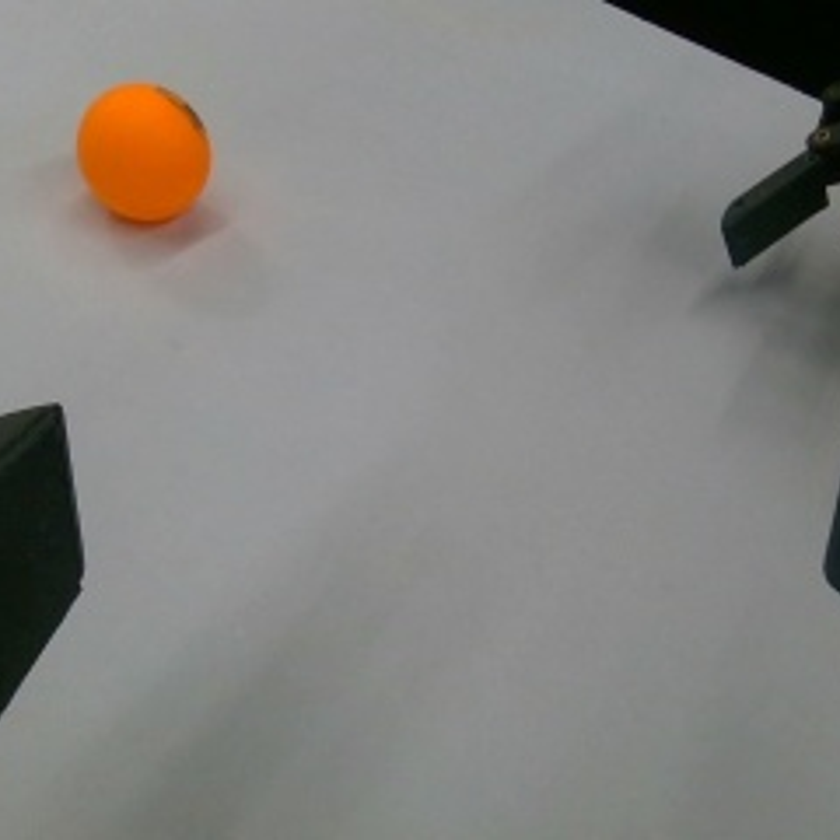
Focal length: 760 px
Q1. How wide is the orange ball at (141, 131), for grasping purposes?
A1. Around 3.8 centimetres, I'd say.

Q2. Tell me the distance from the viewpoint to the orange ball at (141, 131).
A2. Approximately 22.0 centimetres.

